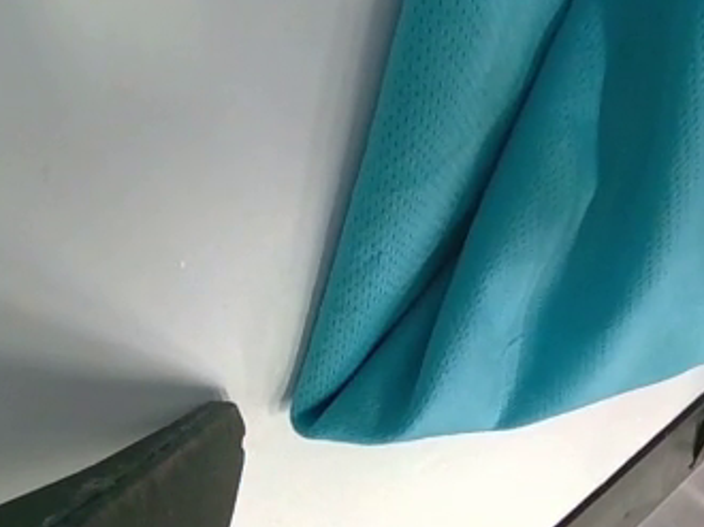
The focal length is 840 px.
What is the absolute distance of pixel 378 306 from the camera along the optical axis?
0.15m

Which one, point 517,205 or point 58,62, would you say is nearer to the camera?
point 58,62

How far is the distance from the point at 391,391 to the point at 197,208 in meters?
0.06

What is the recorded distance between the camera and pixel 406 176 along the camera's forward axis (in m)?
0.14

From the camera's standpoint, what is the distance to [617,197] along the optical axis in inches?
6.03

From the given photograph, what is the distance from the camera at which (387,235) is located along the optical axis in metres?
0.14

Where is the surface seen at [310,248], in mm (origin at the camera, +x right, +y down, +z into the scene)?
(-7, -2, 144)

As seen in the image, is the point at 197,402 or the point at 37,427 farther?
the point at 197,402

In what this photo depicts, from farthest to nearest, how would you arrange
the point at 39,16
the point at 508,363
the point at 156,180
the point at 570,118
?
1. the point at 508,363
2. the point at 570,118
3. the point at 156,180
4. the point at 39,16

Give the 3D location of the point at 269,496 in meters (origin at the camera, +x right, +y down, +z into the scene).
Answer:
(-0.018, 0.052, 0.187)

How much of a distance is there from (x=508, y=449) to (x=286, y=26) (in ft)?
0.64

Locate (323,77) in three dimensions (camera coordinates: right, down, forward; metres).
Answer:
(-0.004, -0.027, 0.124)

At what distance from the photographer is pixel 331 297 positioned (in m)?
0.15

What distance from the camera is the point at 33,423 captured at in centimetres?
12.9

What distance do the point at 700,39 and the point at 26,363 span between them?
4.38 inches

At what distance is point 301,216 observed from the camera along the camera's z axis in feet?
0.46

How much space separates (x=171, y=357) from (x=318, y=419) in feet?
0.13

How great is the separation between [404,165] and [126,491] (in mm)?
63

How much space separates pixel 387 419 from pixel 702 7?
9.7 centimetres

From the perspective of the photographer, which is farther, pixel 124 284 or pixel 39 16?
pixel 124 284

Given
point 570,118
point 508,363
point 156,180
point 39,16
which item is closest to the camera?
point 39,16

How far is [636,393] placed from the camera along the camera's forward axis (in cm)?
34.3

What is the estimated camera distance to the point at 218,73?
0.371ft
